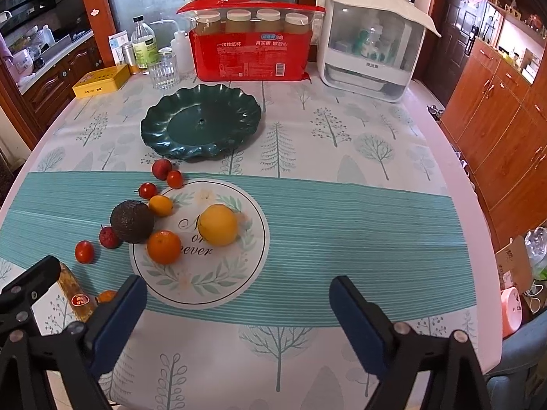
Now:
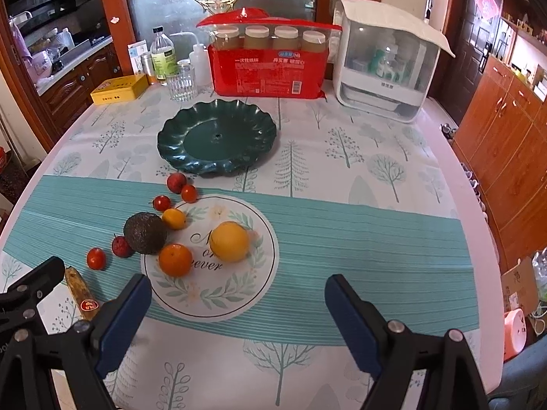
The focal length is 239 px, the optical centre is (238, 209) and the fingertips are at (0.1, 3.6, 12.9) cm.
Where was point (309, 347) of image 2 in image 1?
[306, 329]
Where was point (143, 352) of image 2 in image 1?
[137, 345]
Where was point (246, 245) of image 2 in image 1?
[235, 228]
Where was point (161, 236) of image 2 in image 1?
[149, 224]
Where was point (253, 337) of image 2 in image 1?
[249, 322]
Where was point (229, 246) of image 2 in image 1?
[218, 229]
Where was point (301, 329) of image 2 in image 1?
[296, 311]
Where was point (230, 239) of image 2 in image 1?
[219, 222]
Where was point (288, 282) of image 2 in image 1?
[280, 264]
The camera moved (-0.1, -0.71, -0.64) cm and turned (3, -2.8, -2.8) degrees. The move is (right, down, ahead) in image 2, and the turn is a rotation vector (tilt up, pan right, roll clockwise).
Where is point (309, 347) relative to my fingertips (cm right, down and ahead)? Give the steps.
Match in image 1: (306, 329)
Lens distortion: too large to triangulate
Depth ≈ 25.6 cm
Right of the camera ≈ 9.0 cm
Down from the camera ≈ 17.3 cm
From the fingertips = (right, down, depth) - fingertips = (9.0, 17.3, 25.6) - (0.1, 3.6, 12.9) = (8.9, 13.7, 12.7) cm
Between the fingers? no
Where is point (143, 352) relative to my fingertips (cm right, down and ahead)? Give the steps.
Match in image 1: (137, 345)
Lens distortion: too large to triangulate
Depth ≈ 25.7 cm
Right of the camera ≈ -12.6 cm
Down from the camera ≈ 18.9 cm
From the fingertips = (right, down, depth) - fingertips = (-12.6, 18.9, 25.7) - (0.1, 3.6, 12.9) = (-12.7, 15.3, 12.8) cm
Between the fingers? no
